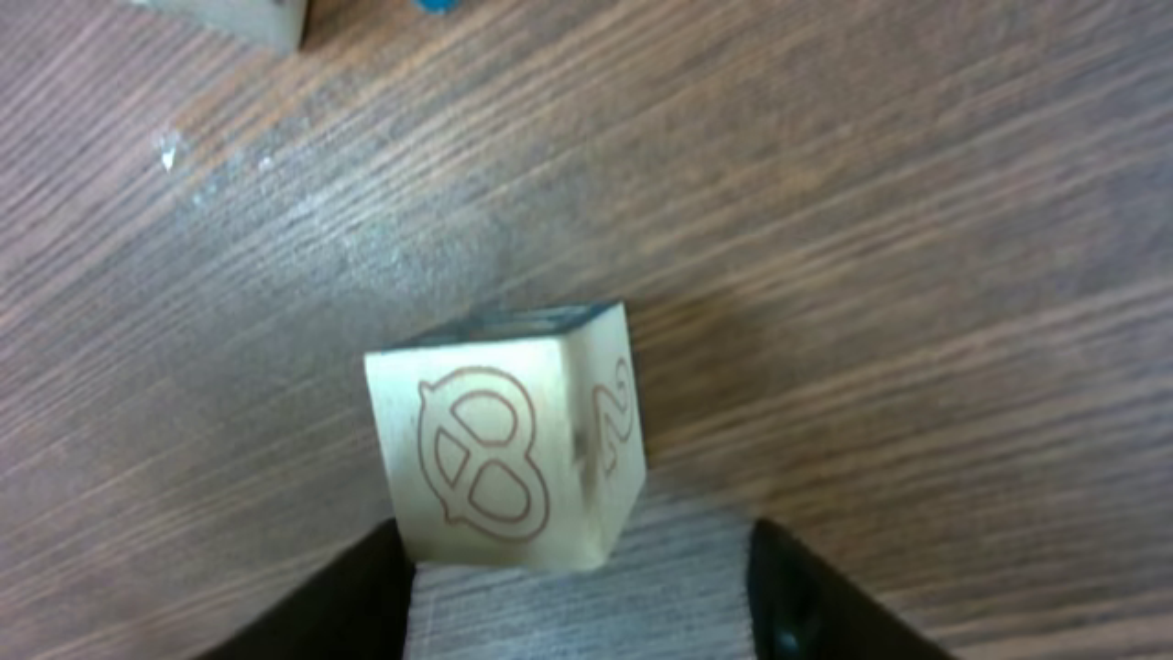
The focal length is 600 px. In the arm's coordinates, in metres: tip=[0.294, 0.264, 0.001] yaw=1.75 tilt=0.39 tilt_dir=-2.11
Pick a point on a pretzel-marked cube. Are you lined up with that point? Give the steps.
Pretzel-marked cube: pixel (504, 440)
Going straight down, the gripper lands at: (599, 514)
Offset right in the image ≈ -0.004 m
Offset up in the image ≈ 0.025 m
Image right, in the arm's axes = (cos(yaw), sin(yaw)) = (cos(1.75), sin(1.75)) = (-0.178, 0.984)
Image up, in the arm's axes = (-sin(yaw), cos(yaw)) = (-0.984, -0.178)
Move = offset right · image right + offset up · image up = -0.004 · (-0.178, 0.984) + 0.025 · (-0.984, -0.178) = (-0.024, -0.008) m
New position = tip + move = (0.294, 0.264) + (-0.024, -0.008) = (0.270, 0.256) m
Distance to move = √((-0.024)² + (-0.008)²) = 0.025 m
Lined up (within 0.02 m)? 0.025 ≥ 0.02, so no
